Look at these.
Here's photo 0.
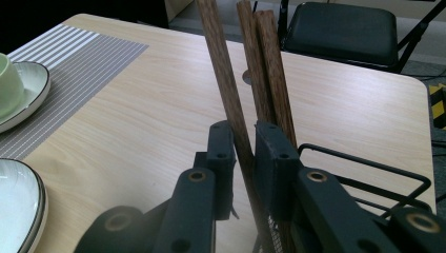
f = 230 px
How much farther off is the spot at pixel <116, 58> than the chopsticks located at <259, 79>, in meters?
The gap is 0.369 m.
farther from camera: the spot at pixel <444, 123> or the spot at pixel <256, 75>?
The farther one is the spot at pixel <444, 123>.
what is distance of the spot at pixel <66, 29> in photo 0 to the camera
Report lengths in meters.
Looks like 0.565 m.
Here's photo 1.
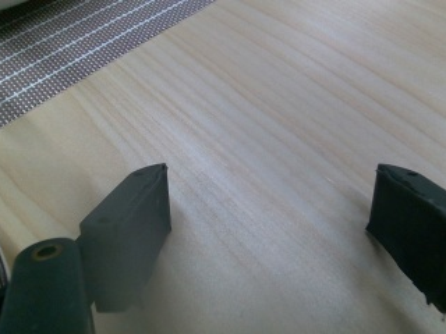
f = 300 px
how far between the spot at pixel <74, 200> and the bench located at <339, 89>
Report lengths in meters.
About 0.118 m apart.
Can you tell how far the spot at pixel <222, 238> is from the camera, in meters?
About 0.104 m.
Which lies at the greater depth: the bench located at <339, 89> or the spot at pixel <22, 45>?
The spot at pixel <22, 45> is further away.
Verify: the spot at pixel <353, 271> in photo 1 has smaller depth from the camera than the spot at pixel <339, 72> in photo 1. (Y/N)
Y
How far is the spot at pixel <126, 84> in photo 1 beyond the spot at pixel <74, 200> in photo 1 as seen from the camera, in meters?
Estimated 0.027 m.
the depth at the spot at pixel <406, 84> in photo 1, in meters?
0.132 m from the camera.
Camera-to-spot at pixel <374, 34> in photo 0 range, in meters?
Roughly 0.819 m.
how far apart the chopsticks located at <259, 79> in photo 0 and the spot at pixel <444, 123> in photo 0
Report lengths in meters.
Close to 1.377 m.
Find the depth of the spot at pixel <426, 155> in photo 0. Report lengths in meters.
0.277 m or so.
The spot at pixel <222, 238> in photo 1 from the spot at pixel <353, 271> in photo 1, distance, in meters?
approx 0.044 m
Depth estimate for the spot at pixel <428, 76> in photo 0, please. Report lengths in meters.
Somewhere near 1.245 m.
